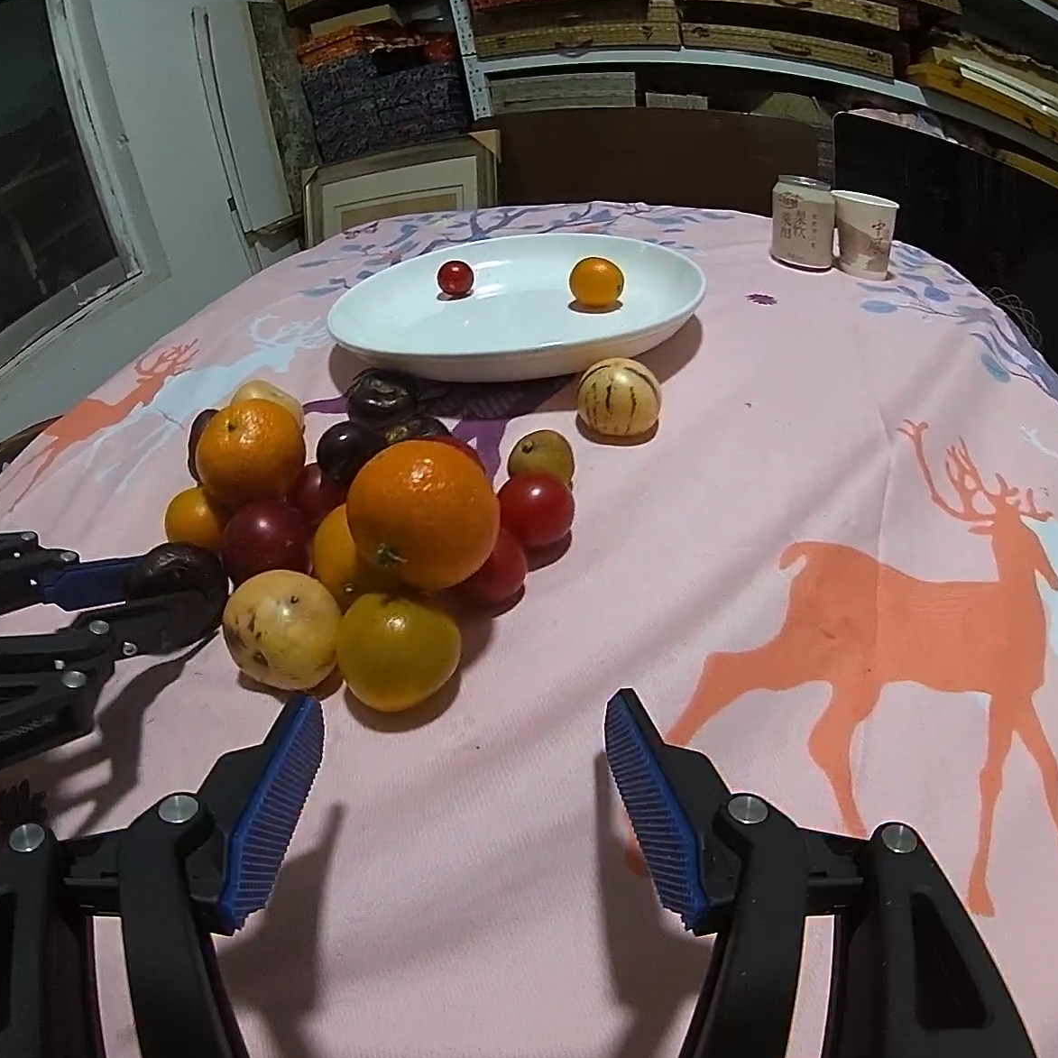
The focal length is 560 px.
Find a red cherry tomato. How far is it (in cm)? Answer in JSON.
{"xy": [535, 503], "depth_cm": 19.3}
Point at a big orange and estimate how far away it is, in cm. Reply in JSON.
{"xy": [419, 503], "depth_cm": 14.5}
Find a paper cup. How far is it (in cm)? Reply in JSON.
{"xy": [866, 218], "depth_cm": 34.5}
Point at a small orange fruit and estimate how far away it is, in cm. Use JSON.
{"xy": [249, 455], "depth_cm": 20.2}
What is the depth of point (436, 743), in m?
0.16
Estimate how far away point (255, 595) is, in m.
0.17
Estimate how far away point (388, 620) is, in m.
0.15
